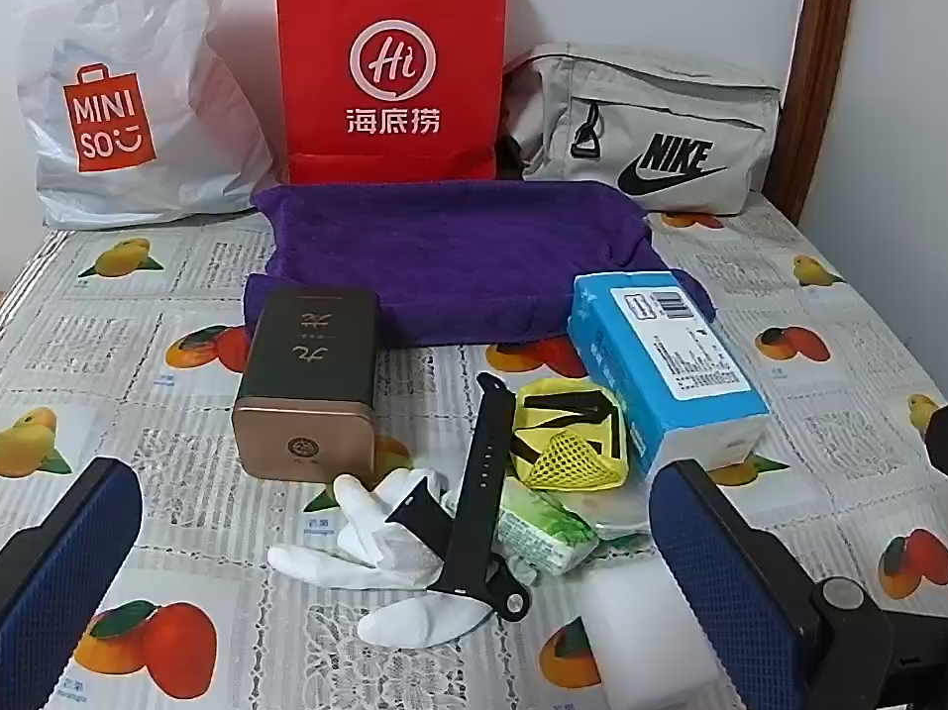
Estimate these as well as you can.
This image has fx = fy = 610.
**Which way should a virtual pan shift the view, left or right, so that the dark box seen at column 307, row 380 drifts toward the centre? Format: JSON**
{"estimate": "left"}

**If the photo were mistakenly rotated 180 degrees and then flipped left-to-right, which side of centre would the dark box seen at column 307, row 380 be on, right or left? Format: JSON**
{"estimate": "left"}

